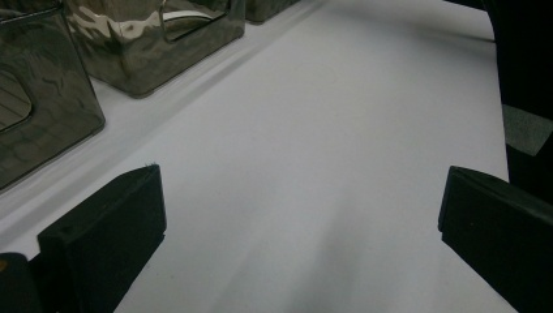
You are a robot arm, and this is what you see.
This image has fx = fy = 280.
Query: closer one? point 538,274 / point 191,215
(a) point 191,215
(b) point 538,274
Result: b
Query: In terms of depth, which comes first from the camera: point 420,71 or point 133,153?
(a) point 133,153
(b) point 420,71
Result: a
Query: Between point 18,115 and point 464,56, which is at greater depth?
(a) point 464,56
(b) point 18,115
Result: a
Query: Measure how far point 502,222 and point 464,56 are from each other.
(a) 14.7 cm
(b) 33.6 cm
(c) 22.2 cm
(d) 50.7 cm
Result: b
Query: How far away from the viewer does point 502,222 sit?
(a) 14.3 cm
(b) 6.6 cm
Result: b
Query: For the log: distance between point 538,274 and point 133,153?
(a) 49.1 cm
(b) 79.0 cm
(c) 19.0 cm
(d) 30.6 cm
Result: c
Query: Tell me the distance between point 191,215 and point 420,71.
(a) 4.4 cm
(b) 14.7 cm
(c) 26.7 cm
(d) 8.1 cm
Result: c
